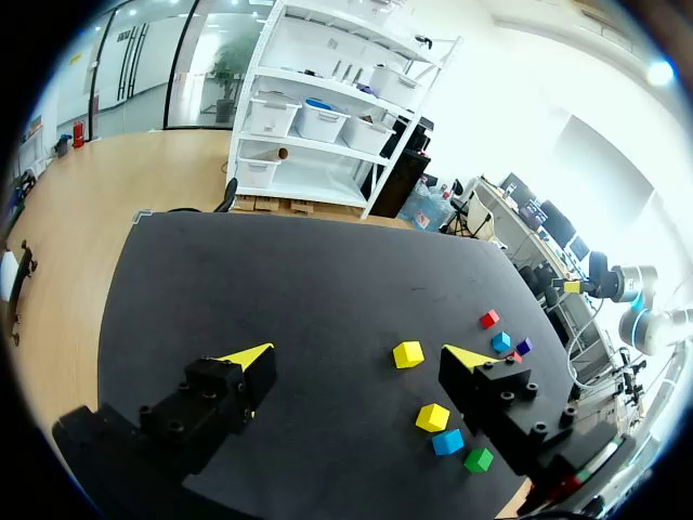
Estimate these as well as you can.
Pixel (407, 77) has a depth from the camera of 1046 millimetres.
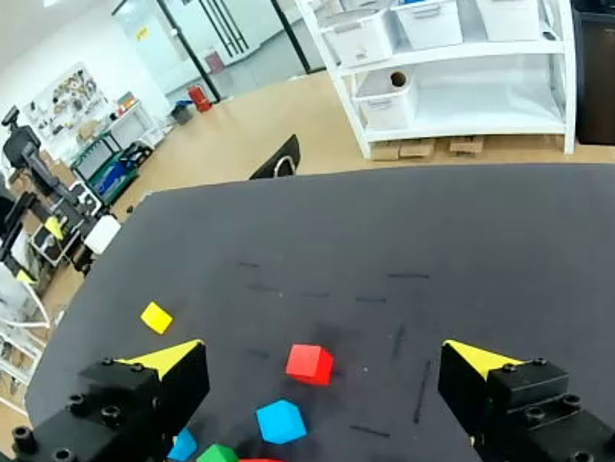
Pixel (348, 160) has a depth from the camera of 1863 millimetres.
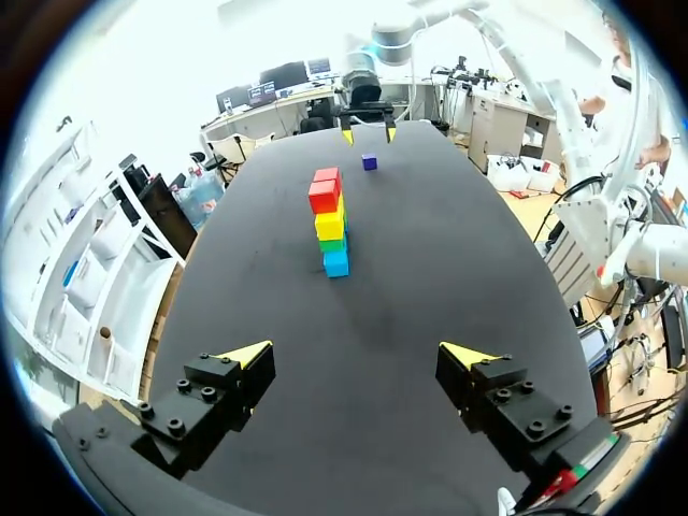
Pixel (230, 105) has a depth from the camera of 1960 millimetres.
